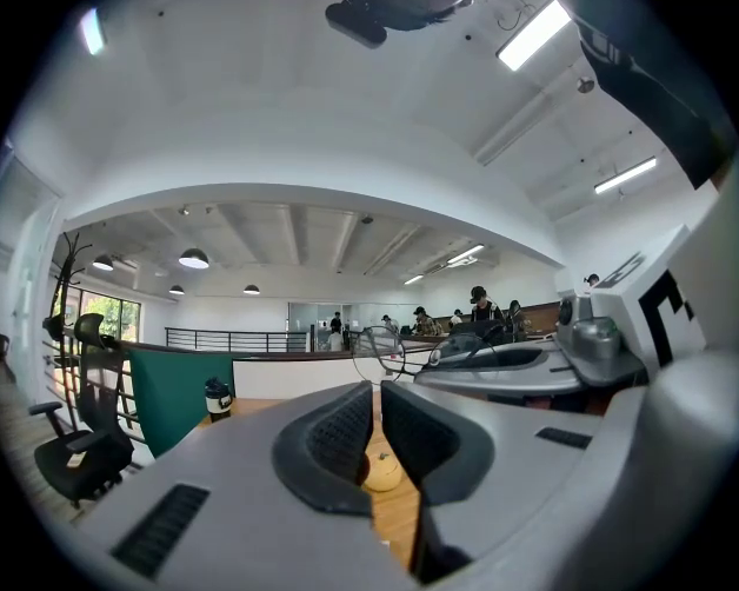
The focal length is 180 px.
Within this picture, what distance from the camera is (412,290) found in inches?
223.40

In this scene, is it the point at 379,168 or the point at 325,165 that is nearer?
the point at 325,165

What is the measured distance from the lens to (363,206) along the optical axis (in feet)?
4.478

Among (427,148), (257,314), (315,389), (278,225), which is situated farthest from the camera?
(257,314)

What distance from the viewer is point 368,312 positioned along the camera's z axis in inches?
207.19

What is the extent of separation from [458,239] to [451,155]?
2.674m

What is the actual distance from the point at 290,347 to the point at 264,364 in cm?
499.6

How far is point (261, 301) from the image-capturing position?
5031 millimetres

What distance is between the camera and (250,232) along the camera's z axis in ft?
12.406

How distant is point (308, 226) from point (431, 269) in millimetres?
3485

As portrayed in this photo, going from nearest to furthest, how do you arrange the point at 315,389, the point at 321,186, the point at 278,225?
the point at 315,389 → the point at 321,186 → the point at 278,225

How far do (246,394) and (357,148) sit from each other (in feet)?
6.558

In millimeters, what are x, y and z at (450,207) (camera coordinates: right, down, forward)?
(772, -848, 1525)

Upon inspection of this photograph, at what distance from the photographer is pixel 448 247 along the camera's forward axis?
446.6 cm

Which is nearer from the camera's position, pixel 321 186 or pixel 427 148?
pixel 321 186

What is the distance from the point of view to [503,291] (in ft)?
12.345

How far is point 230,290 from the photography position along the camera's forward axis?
4693 mm

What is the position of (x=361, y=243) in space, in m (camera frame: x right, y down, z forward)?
(-0.205, -1.395, 4.621)

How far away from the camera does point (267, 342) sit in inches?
199.05

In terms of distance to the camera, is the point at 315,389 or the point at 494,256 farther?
the point at 494,256

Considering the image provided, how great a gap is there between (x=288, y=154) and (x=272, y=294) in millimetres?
4665

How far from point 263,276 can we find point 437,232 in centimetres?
508.8

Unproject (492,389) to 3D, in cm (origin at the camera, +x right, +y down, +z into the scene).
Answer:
(6.4, 4.9, 7.5)
